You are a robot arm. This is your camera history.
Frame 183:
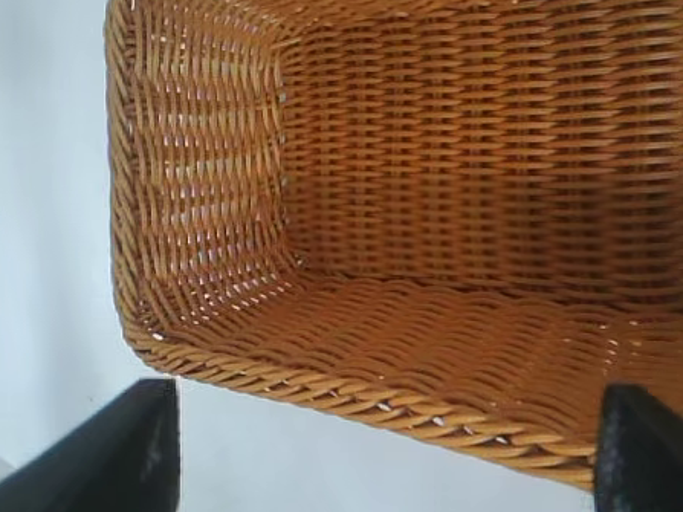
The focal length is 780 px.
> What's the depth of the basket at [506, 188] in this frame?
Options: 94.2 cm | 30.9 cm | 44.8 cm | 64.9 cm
30.9 cm
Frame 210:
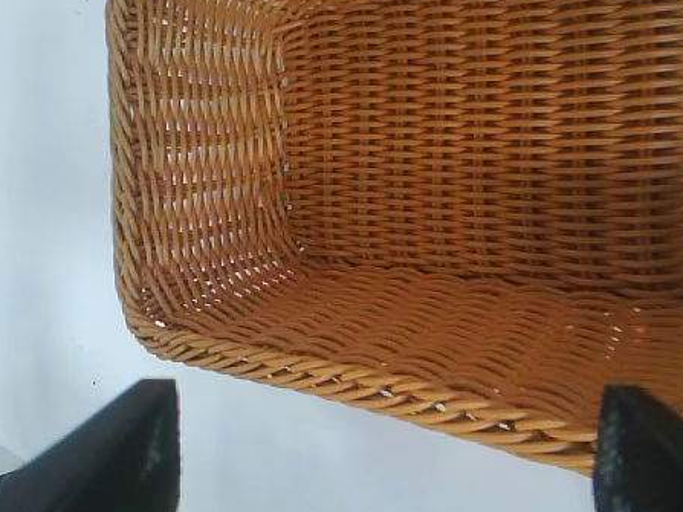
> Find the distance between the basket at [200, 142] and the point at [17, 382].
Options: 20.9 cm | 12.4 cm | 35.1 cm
35.1 cm
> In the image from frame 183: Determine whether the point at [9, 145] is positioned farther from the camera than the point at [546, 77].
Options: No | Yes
Yes
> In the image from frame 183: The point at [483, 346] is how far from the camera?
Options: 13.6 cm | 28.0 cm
28.0 cm
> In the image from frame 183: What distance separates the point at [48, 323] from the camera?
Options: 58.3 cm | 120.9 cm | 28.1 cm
58.3 cm
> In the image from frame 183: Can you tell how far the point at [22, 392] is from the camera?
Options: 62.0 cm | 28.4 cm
62.0 cm
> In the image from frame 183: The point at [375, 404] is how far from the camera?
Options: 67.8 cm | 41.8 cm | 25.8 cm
25.8 cm
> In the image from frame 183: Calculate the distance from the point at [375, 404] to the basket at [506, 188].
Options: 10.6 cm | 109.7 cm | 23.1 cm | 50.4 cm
10.6 cm
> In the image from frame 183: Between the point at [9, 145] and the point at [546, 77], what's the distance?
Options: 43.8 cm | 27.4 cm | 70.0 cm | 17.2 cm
43.8 cm
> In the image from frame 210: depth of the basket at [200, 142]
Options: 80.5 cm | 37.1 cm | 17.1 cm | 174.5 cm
37.1 cm
